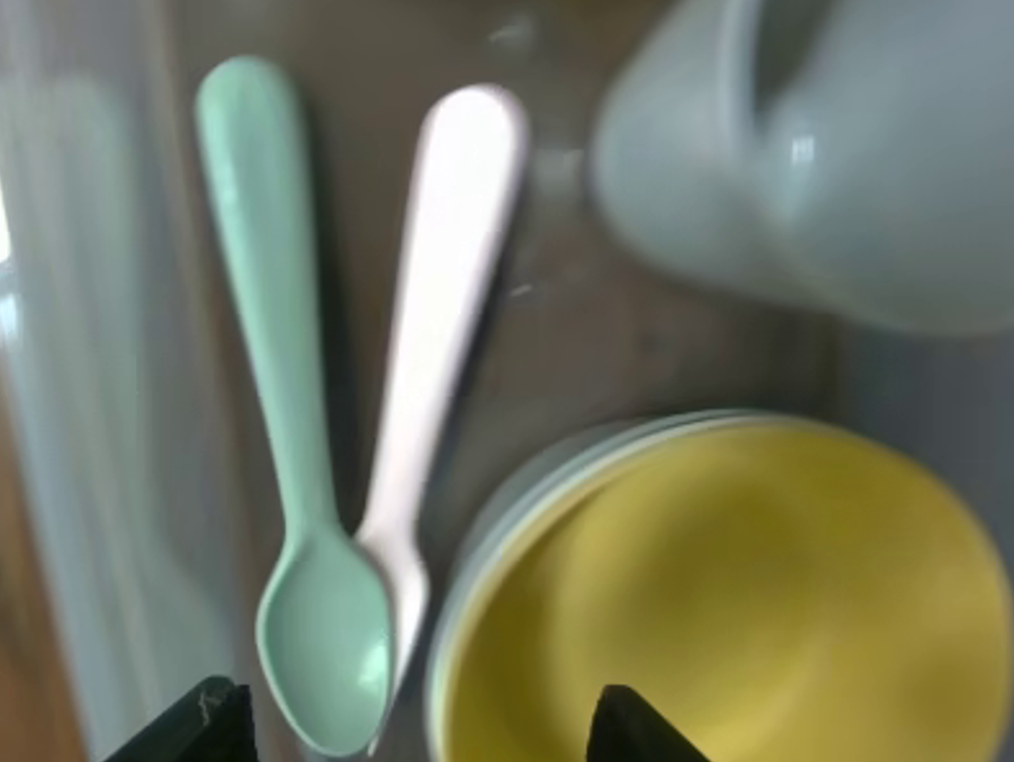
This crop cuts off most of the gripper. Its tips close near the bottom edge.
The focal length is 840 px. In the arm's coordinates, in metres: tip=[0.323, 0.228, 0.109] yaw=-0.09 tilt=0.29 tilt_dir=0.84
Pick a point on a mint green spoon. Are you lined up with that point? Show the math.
Mint green spoon: pixel (286, 397)
Spot straight below the gripper: (331, 499)
Gap right in the image ≈ -0.010 m
Gap up in the image ≈ 0.025 m
Image right, in the arm's axes = (cos(yaw), sin(yaw)) = (cos(-0.09), sin(-0.09)) = (0.996, -0.090)
Image up, in the arm's axes = (-sin(yaw), cos(yaw)) = (0.090, 0.996)
Move = gap right × image right + gap up × image up = -0.010 × (0.996, -0.090) + 0.025 × (0.090, 0.996) = (-0.008, 0.026) m
New position = tip + move = (0.323, 0.228) + (-0.008, 0.026) = (0.315, 0.254) m
Length of the move = √((-0.008)² + 0.026²) = 0.027 m
Lined up (within 0.02 m)? 0.027 ≥ 0.02, so no
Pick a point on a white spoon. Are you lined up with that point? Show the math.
White spoon: pixel (438, 294)
Spot straight below the gripper: (331, 499)
Gap right in the image ≈ 0.026 m
Gap up in the image ≈ 0.050 m
Image right, in the arm's axes = (cos(yaw), sin(yaw)) = (cos(-0.09), sin(-0.09)) = (0.996, -0.090)
Image up, in the arm's axes = (-sin(yaw), cos(yaw)) = (0.090, 0.996)
Move = gap right × image right + gap up × image up = 0.026 × (0.996, -0.090) + 0.050 × (0.090, 0.996) = (0.030, 0.047) m
New position = tip + move = (0.323, 0.228) + (0.030, 0.047) = (0.353, 0.275) m
Length of the move = √(0.030² + 0.047²) = 0.056 m
Lined up (within 0.02 m)? 0.056 ≥ 0.02, so no
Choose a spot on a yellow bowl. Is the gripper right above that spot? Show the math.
Yellow bowl: pixel (755, 655)
Spot straight below the gripper: (331, 499)
Gap right in the image ≈ 0.107 m
Gap up in the image ≈ -0.042 m
Image right, in the arm's axes = (cos(yaw), sin(yaw)) = (cos(-0.09), sin(-0.09)) = (0.996, -0.090)
Image up, in the arm's axes = (-sin(yaw), cos(yaw)) = (0.090, 0.996)
Move = gap right × image right + gap up × image up = 0.107 × (0.996, -0.090) + (-0.042) × (0.090, 0.996) = (0.103, -0.051) m
New position = tip + move = (0.323, 0.228) + (0.103, -0.051) = (0.426, 0.177) m
Length of the move = √(0.103² + (-0.051)²) = 0.115 m
Lined up (within 0.02 m)? 0.115 ≥ 0.02, so no
